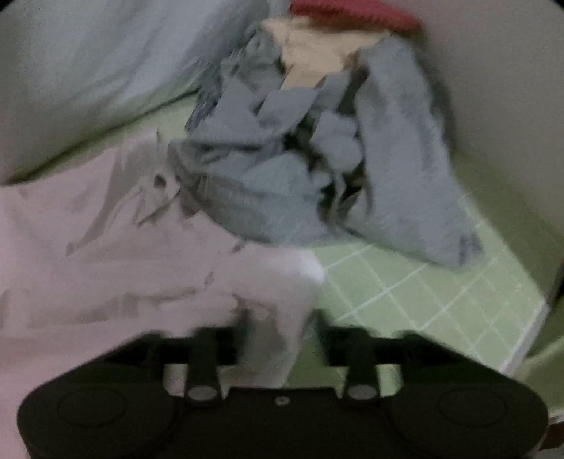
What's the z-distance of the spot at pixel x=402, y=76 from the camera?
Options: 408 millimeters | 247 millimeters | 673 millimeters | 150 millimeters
247 millimeters
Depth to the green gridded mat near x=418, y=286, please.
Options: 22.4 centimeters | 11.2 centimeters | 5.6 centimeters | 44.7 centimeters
22.4 centimeters
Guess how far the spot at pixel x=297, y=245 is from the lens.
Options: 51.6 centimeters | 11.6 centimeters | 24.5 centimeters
24.5 centimeters
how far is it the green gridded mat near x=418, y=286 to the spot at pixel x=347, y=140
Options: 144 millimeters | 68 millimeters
144 millimeters
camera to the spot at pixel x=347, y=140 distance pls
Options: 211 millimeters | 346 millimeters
211 millimeters
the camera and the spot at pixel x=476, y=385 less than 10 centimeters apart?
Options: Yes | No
Yes
